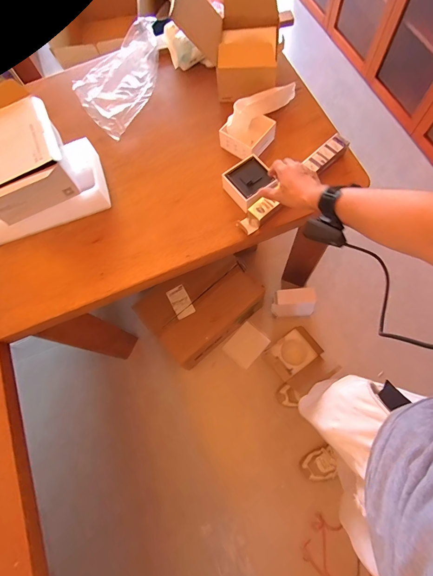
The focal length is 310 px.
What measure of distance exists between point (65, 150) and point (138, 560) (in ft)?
4.572

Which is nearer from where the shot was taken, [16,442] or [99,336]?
[16,442]

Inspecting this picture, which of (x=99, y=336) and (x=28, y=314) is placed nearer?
(x=28, y=314)

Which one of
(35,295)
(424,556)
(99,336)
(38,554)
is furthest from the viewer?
(99,336)

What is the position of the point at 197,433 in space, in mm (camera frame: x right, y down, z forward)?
(-83, 642, 1374)

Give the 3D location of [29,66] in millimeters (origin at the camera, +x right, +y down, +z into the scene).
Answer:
(-1103, -1314, 1842)

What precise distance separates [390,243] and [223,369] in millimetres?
1095

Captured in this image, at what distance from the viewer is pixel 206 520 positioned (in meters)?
1.223

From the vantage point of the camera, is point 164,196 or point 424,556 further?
point 164,196

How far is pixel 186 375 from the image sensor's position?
1431 mm

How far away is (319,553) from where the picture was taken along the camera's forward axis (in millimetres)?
1184

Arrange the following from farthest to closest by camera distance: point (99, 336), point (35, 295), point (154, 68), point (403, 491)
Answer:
point (99, 336), point (154, 68), point (35, 295), point (403, 491)

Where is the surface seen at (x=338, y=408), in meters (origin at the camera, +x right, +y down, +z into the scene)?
(0.241, 0.239, 0.614)

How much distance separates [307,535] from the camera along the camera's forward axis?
1.213 m

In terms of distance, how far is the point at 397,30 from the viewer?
5.073 ft

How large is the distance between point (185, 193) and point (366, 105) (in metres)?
1.656

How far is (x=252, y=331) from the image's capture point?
142.6 centimetres

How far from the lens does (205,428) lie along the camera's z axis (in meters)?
1.380

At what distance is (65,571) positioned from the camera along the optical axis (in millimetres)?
1044

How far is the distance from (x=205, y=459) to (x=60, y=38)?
1.804 metres

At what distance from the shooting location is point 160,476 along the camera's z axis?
1292 mm

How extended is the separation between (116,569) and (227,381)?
30.35 inches

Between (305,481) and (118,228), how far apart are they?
1.231m
